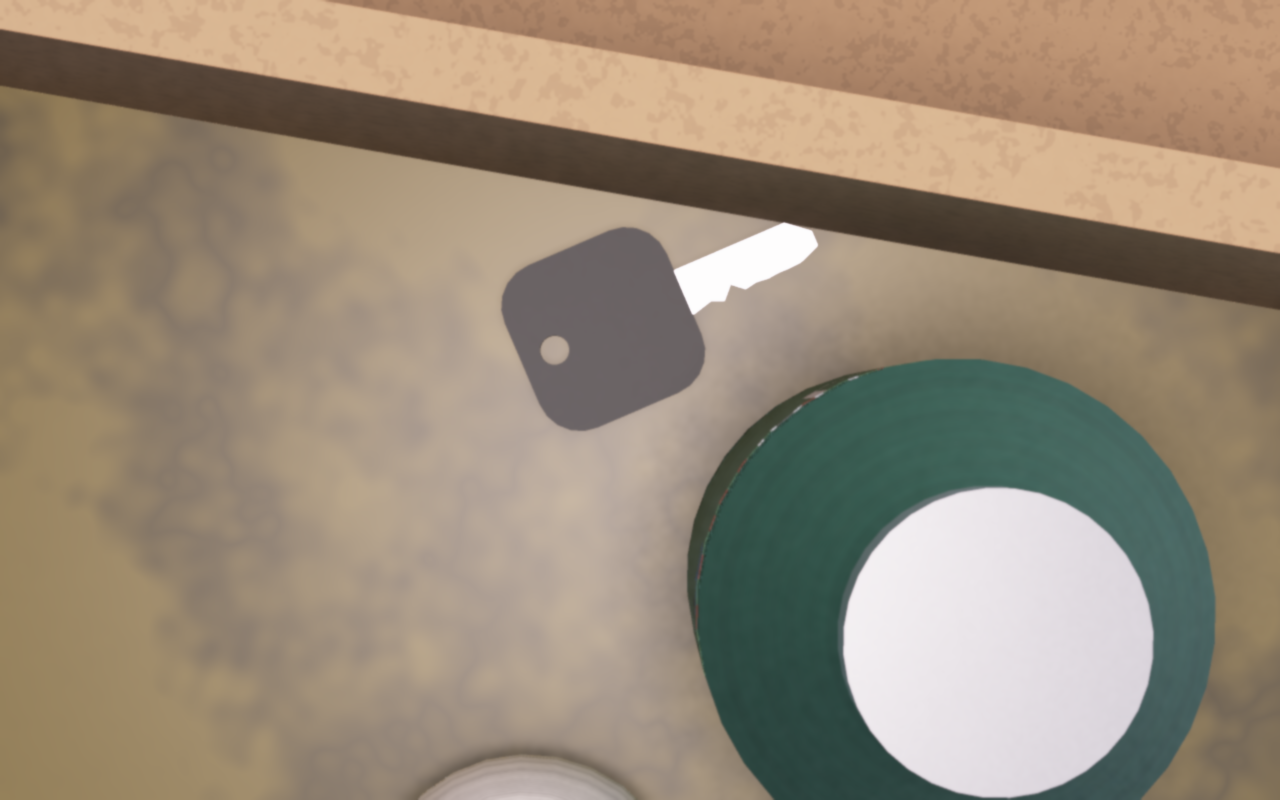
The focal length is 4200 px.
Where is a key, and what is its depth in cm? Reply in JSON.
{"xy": [627, 317], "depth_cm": 57.7}
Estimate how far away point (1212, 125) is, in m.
0.577
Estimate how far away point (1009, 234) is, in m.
0.514
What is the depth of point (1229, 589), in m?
0.580
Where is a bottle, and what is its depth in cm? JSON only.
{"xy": [950, 592], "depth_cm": 40.7}
